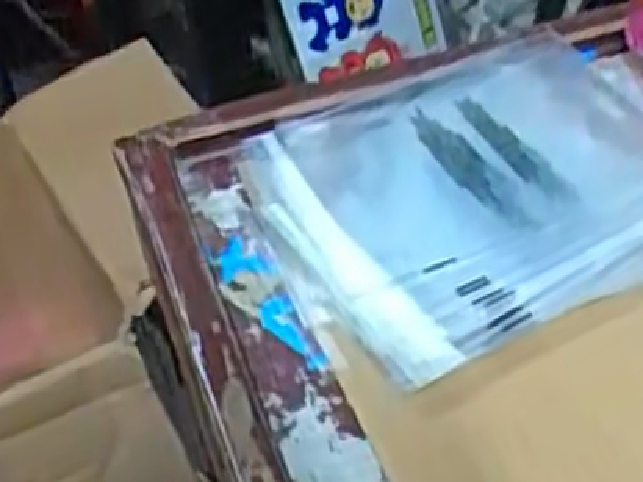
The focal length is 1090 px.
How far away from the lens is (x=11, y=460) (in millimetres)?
658

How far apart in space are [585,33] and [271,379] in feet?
0.948

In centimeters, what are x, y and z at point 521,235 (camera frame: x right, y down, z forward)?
(8.9, -0.2, 48.8)

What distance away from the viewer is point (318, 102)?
568 millimetres

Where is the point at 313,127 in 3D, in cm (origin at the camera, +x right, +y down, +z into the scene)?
(-0.4, -5.8, 55.9)

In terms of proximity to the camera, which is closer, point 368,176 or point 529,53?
point 368,176

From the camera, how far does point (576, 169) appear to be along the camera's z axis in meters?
0.519

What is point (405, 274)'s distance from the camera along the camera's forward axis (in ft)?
1.539

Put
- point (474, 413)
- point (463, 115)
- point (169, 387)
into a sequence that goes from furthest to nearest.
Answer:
point (169, 387) > point (463, 115) > point (474, 413)

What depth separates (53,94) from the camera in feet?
2.740

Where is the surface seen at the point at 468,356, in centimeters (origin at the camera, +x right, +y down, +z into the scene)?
(6.0, 4.7, 44.5)

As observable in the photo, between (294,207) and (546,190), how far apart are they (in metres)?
0.118

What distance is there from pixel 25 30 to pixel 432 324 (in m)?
0.704

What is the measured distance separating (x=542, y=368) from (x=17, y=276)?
57.4cm

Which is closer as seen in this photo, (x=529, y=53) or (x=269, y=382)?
(x=269, y=382)

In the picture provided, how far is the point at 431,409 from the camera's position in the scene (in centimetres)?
43.5

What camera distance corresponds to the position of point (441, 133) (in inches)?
21.15

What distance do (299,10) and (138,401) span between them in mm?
641

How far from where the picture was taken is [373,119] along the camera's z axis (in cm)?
55.7

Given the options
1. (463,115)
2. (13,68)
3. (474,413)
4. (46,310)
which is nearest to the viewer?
(474,413)

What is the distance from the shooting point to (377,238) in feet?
1.594

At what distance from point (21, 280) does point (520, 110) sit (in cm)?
51.0

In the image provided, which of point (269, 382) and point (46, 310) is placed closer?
point (269, 382)
